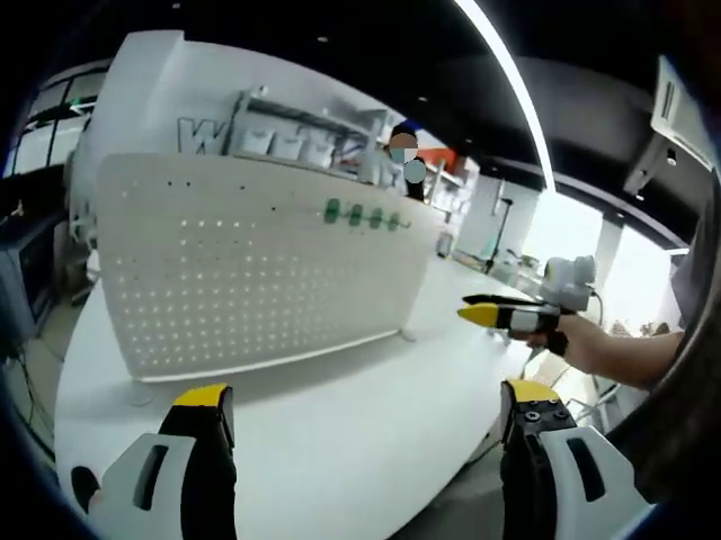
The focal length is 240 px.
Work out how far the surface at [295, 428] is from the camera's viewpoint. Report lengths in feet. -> 1.1 ft
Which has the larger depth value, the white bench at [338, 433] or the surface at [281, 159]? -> The surface at [281, 159]
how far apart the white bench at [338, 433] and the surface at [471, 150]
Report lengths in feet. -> 16.8 ft
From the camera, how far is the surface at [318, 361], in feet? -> 1.6 ft
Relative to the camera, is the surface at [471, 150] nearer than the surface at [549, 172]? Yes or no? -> No
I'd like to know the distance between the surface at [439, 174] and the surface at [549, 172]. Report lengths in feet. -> 7.4 ft
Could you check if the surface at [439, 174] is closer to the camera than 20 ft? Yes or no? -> Yes
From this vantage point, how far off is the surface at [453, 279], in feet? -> 4.7 ft
